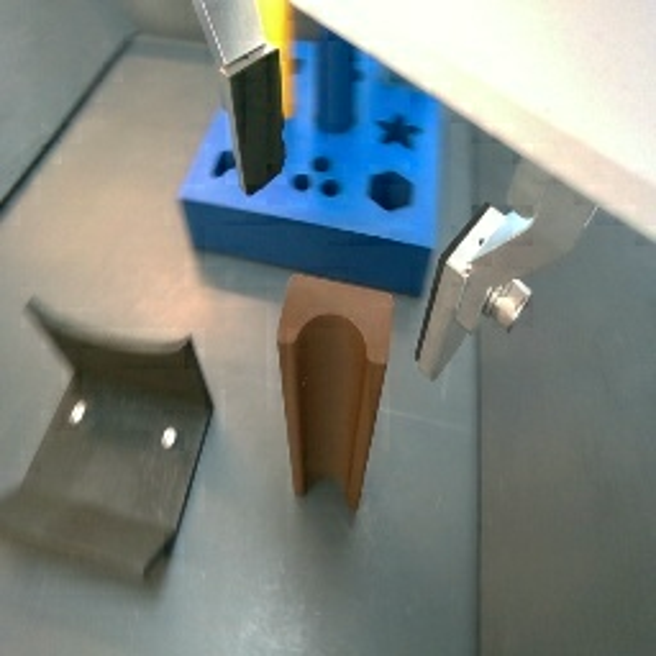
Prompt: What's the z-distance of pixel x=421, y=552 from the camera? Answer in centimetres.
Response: It's 27.4 cm away.

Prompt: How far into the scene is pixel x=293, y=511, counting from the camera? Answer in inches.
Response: Estimated at 11.3 in.

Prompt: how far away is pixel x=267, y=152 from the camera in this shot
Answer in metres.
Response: It's about 0.150 m away.

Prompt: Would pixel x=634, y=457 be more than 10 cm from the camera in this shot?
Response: yep

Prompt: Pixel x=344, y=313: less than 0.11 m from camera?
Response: nope

